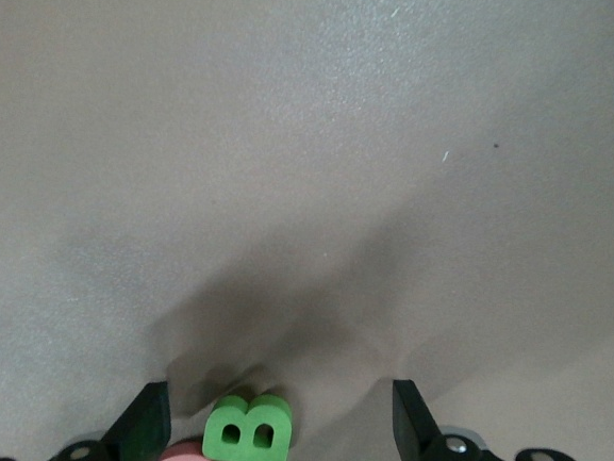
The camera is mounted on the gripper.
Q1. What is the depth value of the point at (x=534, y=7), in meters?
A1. 0.138 m

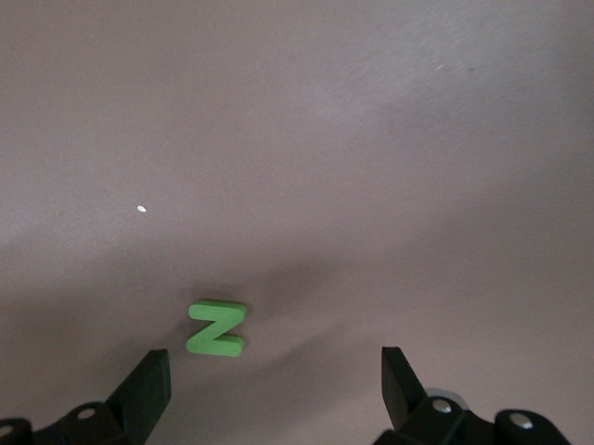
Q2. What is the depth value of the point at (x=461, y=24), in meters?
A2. 0.195 m

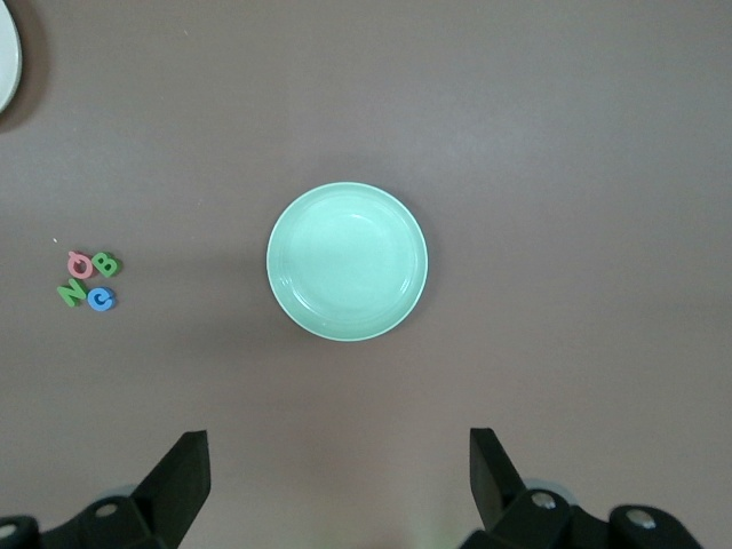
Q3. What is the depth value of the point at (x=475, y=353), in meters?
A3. 0.589 m

